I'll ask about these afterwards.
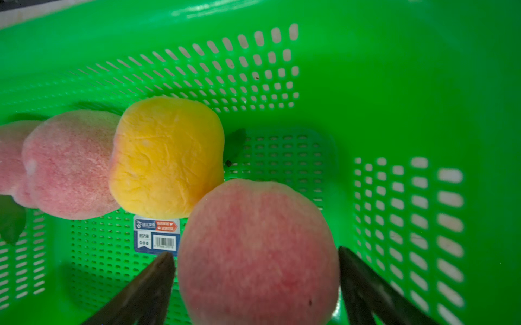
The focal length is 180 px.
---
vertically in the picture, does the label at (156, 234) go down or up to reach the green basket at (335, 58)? up
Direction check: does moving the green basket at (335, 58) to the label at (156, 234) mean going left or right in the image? left
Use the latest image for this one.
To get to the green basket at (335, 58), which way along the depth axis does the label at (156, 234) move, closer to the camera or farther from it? closer
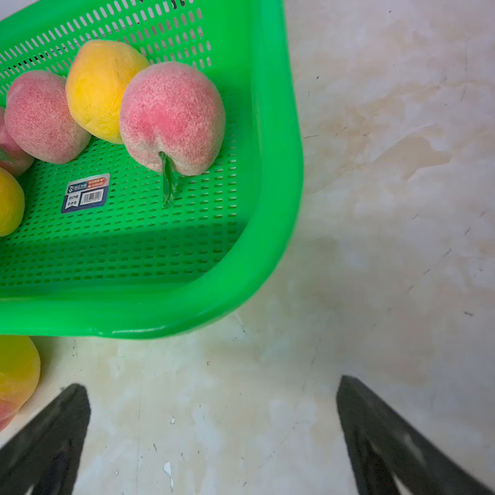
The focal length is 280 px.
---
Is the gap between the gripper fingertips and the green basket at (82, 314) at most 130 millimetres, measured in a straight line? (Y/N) Y
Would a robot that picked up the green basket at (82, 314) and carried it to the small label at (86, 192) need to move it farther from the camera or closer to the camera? farther
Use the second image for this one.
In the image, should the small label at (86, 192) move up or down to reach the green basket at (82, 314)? down
